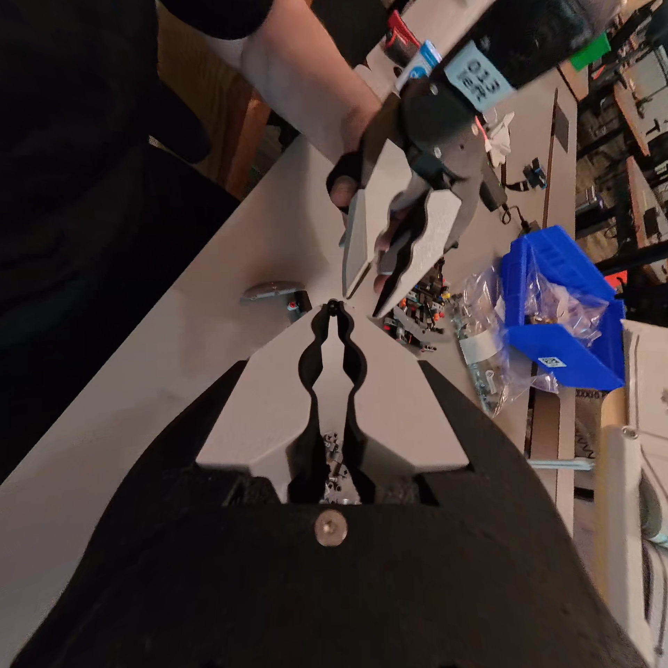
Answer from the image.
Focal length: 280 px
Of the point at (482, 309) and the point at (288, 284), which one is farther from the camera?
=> the point at (482, 309)
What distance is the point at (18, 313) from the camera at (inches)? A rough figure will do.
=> ~9 in
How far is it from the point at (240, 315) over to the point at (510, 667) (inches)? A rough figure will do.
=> ~11 in
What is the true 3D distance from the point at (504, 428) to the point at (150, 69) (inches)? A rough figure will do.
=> ~25 in
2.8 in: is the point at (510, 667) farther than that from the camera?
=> no
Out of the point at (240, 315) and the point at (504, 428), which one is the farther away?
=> the point at (504, 428)
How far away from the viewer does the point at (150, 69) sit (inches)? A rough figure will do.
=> ~9 in
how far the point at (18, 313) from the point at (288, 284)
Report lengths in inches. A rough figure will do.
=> ~9 in
